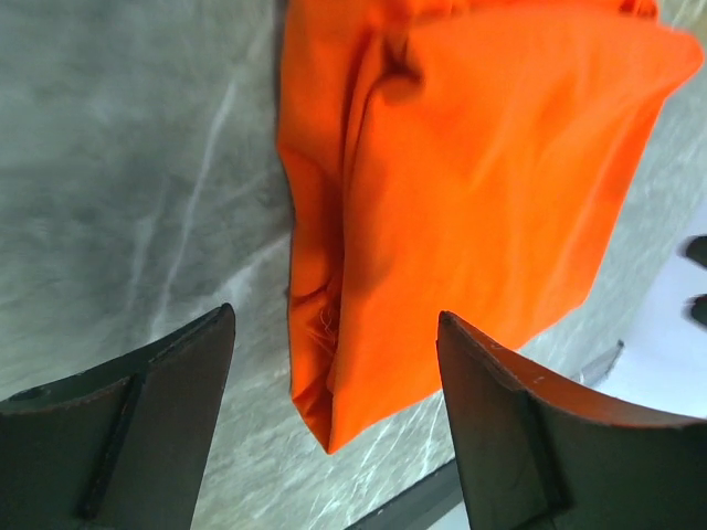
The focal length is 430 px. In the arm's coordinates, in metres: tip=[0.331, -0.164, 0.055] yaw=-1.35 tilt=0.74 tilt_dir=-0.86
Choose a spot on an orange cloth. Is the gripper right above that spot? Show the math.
Orange cloth: pixel (462, 138)
Where the gripper would land: (272, 267)
Offset right in the picture ≈ 0.065 m
Offset up in the picture ≈ 0.050 m
Picture right, in the arm's axes = (cos(yaw), sin(yaw)) = (cos(-1.35), sin(-1.35)) = (0.219, -0.976)
Picture up, in the arm's axes = (-sin(yaw), cos(yaw)) = (0.976, 0.219)
Move = offset right × picture right + offset up × picture up = 0.065 × (0.219, -0.976) + 0.050 × (0.976, 0.219) = (0.063, -0.052) m
Goal = tip + move = (0.331, -0.164) + (0.063, -0.052) = (0.394, -0.216) m
Length of the move = √(0.063² + (-0.052)²) = 0.082 m
Lined up (within 0.02 m)? 0.082 ≥ 0.02, so no
